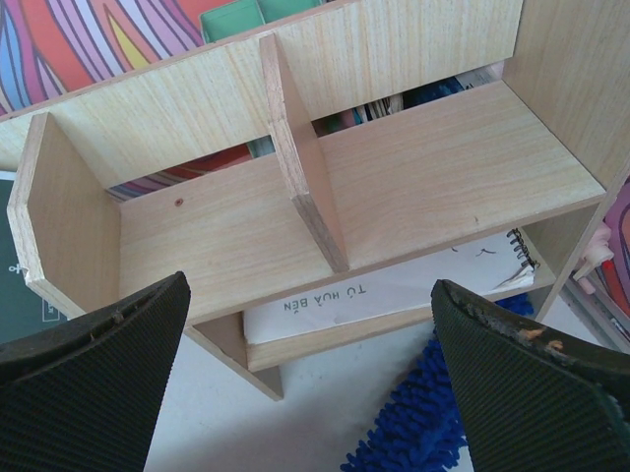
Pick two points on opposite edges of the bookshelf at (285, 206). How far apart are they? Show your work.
Real size ≈ 36.5 cm
Endpoints: (31, 285), (619, 103)
Size in the image = sqrt((619 - 31)^2 + (285 - 103)^2) = 616 px
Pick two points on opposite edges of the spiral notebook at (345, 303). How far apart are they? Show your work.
Real size ≈ 28.6 cm
Endpoints: (244, 330), (529, 255)
Size in the image = sqrt((529 - 244)^2 + (330 - 255)^2) = 295 px
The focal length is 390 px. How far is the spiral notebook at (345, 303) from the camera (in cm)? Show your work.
Distance from the camera = focal length * real size / size in the image = 390 * 28.6 / 295 = 37.8 cm
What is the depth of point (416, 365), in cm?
46.6
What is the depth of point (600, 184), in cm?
26.9
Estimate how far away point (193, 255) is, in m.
0.316
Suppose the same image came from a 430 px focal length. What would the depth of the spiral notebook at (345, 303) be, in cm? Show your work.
Distance from the camera = focal length * real size / size in the image = 430 * 28.6 / 295 = 41.7 cm
